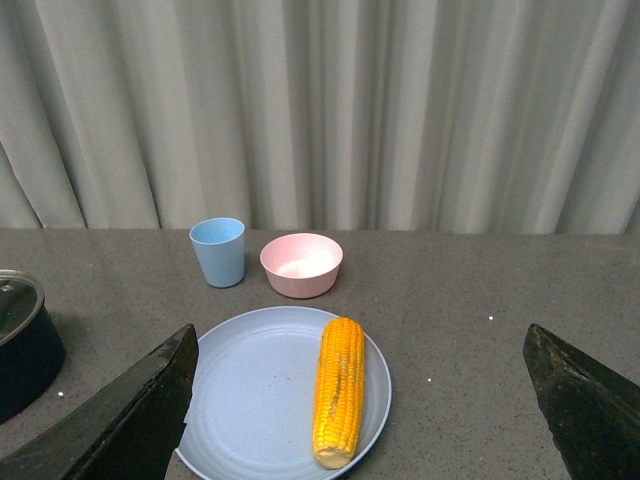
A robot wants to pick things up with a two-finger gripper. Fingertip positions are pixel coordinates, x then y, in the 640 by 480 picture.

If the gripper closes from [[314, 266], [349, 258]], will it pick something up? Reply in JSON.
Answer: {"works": true}

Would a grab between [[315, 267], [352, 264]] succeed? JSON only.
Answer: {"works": true}

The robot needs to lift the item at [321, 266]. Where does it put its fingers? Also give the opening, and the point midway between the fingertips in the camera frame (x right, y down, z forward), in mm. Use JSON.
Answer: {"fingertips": [[315, 272], [357, 268]], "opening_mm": 64, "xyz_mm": [24, 39, 602]}

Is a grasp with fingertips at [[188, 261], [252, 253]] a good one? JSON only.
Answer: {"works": true}

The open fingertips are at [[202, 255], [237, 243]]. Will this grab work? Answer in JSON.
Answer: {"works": false, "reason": "too_narrow"}

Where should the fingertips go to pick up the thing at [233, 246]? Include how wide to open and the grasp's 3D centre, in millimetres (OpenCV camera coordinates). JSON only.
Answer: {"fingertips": [[188, 251], [250, 242]], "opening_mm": 90, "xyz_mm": [-148, 3, 587]}

